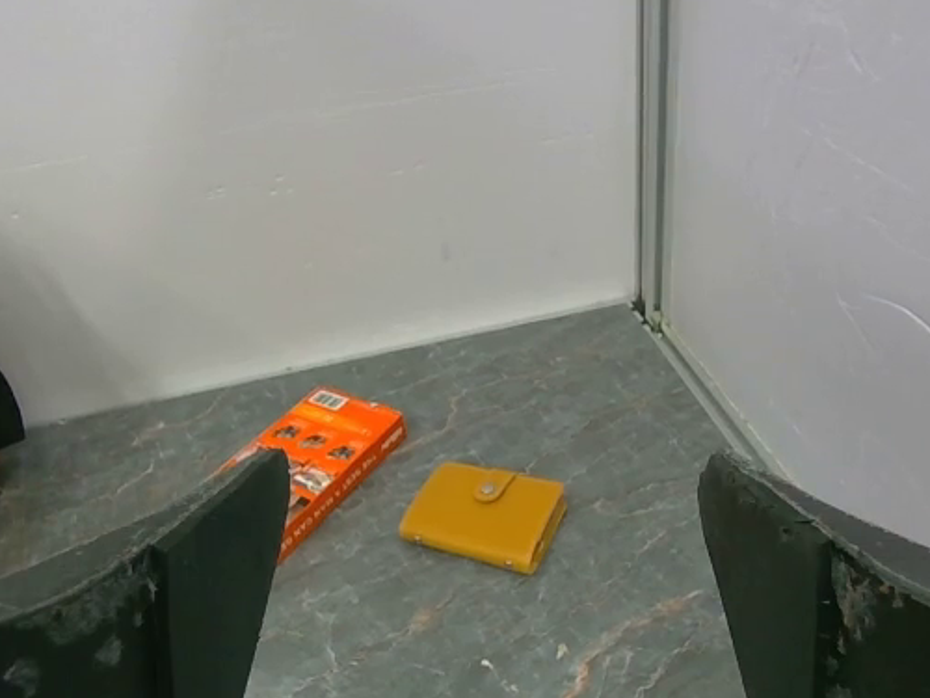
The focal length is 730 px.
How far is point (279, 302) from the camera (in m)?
0.733
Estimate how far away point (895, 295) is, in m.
0.424
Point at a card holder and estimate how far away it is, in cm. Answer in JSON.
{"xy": [493, 516], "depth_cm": 53.0}
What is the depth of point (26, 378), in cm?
72.1
